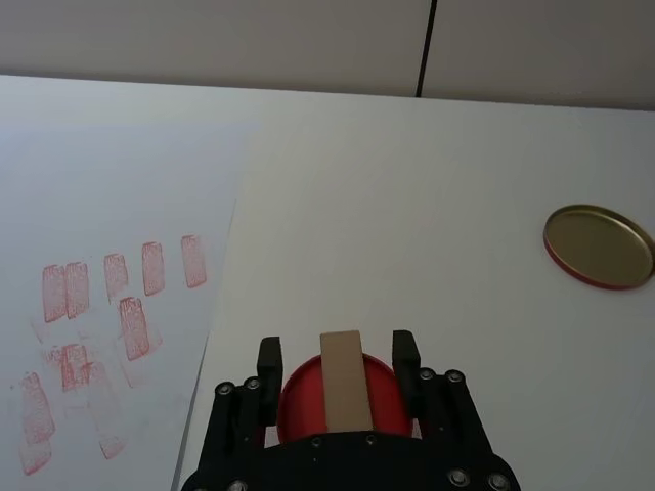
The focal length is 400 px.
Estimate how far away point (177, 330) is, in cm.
22.5
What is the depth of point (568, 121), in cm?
33.7
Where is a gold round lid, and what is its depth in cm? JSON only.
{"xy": [599, 246], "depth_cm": 25.4}
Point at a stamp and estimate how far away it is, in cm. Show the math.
Pixel: (346, 381)
Opposite edges: (324, 383), (365, 379)
Apparent size = sqrt((365 - 324)^2 + (383 - 379)^2) = 41 px
Real size: about 1.6 cm
Distance = focal length * real size / apparent size = 400 * 1.6 / 41 = 15.6 cm
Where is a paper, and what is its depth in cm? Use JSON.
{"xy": [114, 206], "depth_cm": 28.5}
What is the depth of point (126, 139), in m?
0.329
